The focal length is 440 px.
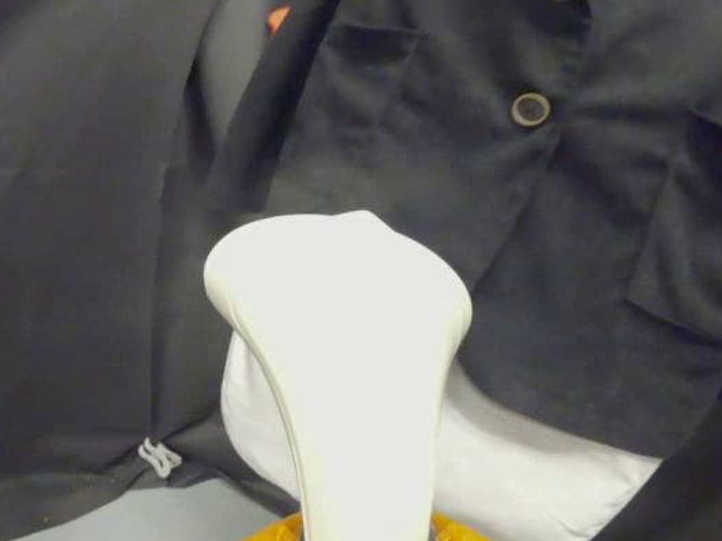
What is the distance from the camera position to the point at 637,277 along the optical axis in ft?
0.718

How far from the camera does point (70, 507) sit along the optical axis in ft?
2.785

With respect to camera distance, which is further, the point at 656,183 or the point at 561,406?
the point at 561,406

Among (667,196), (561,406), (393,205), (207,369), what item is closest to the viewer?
(667,196)

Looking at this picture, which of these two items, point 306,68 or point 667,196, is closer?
point 667,196

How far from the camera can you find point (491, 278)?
0.255 meters

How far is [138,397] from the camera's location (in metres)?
0.967

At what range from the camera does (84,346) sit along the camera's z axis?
2.655 feet

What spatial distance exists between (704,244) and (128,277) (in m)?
0.955

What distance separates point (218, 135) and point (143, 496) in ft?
3.723

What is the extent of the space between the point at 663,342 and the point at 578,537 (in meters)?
0.172

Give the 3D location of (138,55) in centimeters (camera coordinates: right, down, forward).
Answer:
(-41.8, -49.3, 66.9)

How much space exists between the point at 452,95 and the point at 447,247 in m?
0.116

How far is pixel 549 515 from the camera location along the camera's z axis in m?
0.237

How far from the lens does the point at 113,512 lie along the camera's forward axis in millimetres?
926

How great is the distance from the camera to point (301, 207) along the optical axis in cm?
31.7

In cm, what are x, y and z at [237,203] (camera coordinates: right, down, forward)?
(-10.1, -6.6, 35.5)

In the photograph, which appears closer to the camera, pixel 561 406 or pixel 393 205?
pixel 561 406

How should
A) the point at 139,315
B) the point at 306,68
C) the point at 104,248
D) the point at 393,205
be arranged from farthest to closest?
1. the point at 139,315
2. the point at 104,248
3. the point at 306,68
4. the point at 393,205

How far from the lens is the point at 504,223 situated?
24.8 centimetres

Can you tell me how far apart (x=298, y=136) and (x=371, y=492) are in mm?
285

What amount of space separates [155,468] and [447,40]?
1328 mm

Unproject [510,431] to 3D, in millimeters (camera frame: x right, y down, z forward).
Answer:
(97, 117, 257)
